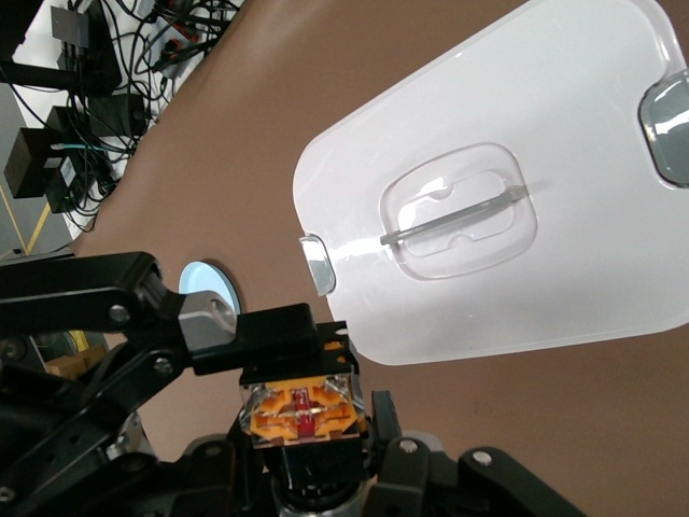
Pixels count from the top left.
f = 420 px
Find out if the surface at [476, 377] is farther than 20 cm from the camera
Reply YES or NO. YES
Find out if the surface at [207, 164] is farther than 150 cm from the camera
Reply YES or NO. NO
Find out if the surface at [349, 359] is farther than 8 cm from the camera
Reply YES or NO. YES
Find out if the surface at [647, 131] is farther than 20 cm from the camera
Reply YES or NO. YES
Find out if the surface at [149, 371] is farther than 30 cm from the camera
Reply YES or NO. NO
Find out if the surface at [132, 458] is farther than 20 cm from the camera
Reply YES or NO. NO
